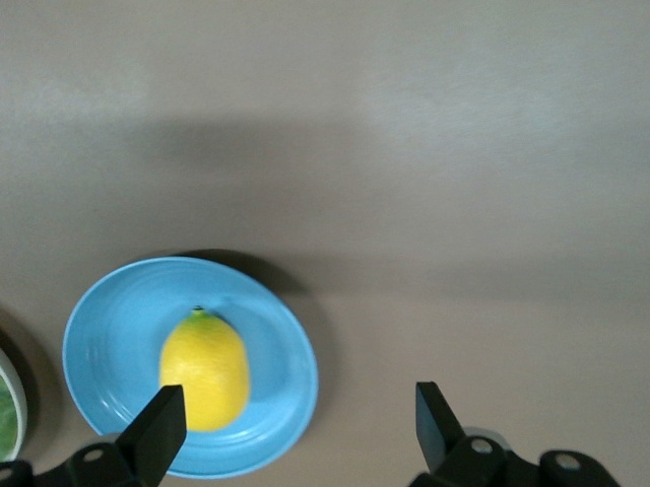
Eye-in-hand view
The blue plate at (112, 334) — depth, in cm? Around 31.3 cm.
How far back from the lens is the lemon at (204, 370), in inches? Depth: 10.4 in.
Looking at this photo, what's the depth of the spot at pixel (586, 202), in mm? 281 mm or so.
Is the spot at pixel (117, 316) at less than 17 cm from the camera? no
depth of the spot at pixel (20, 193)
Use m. Estimated at 0.296 m.
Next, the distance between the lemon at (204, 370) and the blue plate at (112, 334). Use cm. I get 10.3 cm.
